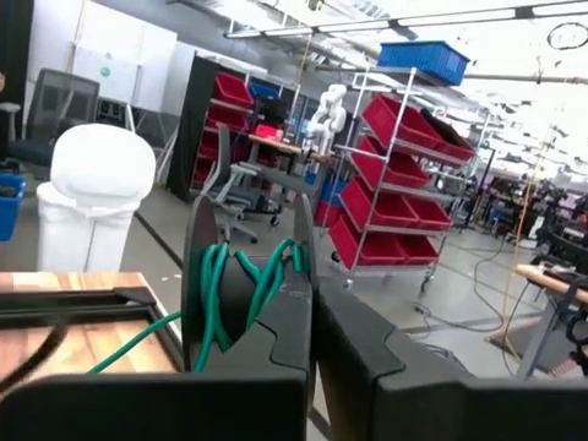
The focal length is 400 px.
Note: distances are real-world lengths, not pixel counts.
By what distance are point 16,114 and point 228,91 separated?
2255 millimetres

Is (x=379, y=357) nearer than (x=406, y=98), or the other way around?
(x=379, y=357)

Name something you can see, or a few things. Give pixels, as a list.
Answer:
- teal cord (211,294)

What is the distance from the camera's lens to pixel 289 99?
5.00 meters

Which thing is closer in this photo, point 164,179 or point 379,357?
point 379,357

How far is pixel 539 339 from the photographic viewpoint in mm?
2284

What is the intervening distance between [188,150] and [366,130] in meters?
2.23

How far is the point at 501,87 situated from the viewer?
5.05 meters

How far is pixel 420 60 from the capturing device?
2789 millimetres

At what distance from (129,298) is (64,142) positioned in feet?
3.89

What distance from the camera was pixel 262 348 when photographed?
0.212ft

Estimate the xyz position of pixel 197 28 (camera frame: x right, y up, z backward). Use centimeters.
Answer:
(-121.9, 242.2, -492.8)

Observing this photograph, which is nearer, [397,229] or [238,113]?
[397,229]

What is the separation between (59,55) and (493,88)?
500.4cm

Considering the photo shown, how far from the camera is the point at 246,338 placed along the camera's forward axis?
6.8 centimetres

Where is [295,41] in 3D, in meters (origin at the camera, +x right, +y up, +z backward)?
(0.018, 2.435, -5.366)

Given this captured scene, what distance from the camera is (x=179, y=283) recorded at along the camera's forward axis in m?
2.56

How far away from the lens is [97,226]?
1.77 meters
